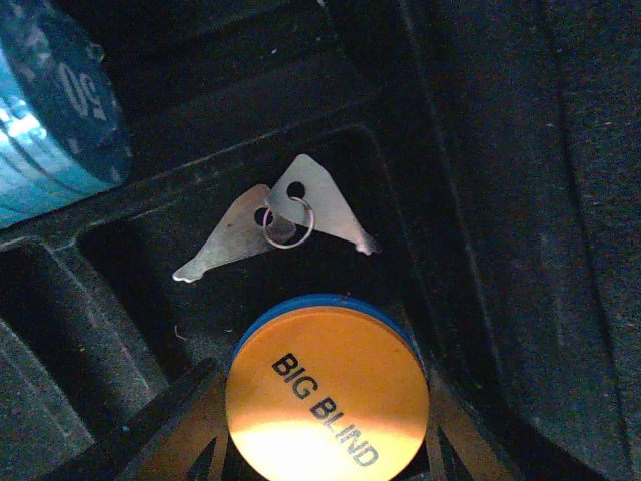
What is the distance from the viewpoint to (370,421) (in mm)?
89

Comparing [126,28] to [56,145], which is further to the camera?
[126,28]

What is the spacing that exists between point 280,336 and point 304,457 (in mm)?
30

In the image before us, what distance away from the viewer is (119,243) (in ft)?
0.327

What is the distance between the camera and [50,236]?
8.6 cm

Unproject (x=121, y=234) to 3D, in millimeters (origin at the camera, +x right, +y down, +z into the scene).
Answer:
(-51, -1, 100)

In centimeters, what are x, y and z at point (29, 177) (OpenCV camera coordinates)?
(-4.8, -1.0, 6.4)

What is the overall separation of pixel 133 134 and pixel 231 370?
6.0 centimetres

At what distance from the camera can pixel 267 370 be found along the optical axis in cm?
8.7

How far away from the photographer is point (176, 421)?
63 millimetres

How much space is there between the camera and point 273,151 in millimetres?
86

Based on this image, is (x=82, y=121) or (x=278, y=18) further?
(x=278, y=18)

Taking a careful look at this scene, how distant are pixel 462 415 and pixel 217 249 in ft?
0.227

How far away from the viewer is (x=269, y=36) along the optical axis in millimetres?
95

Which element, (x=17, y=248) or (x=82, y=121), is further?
(x=17, y=248)

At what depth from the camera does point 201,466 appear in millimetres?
79

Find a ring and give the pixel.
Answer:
(275, 225)
